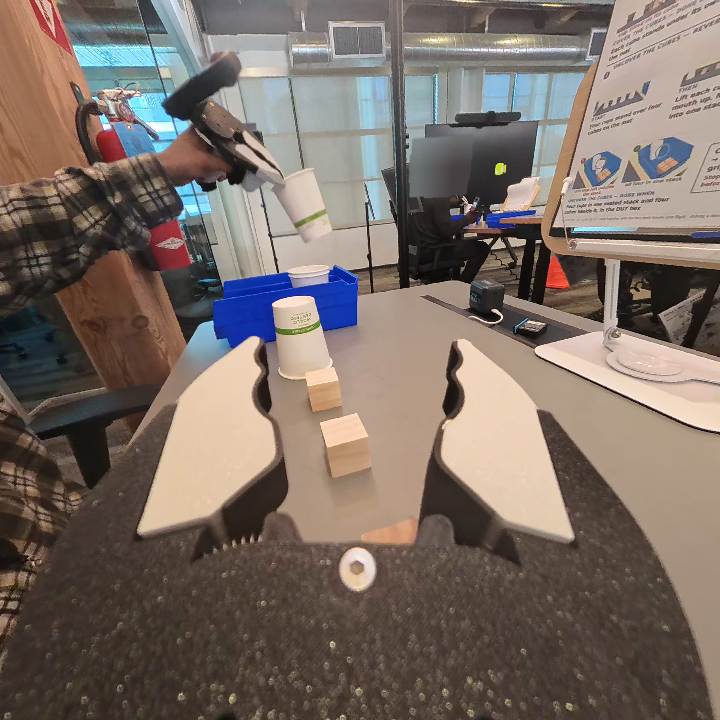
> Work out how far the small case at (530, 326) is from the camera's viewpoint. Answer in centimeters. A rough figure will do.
54 centimeters.
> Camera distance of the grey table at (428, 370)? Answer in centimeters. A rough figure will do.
45 centimeters.
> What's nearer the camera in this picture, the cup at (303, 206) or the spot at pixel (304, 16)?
The cup at (303, 206).
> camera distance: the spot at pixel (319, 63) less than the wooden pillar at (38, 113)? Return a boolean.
False
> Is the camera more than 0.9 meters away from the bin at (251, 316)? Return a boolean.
False
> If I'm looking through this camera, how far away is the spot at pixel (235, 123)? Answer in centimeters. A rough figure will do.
48 centimeters.
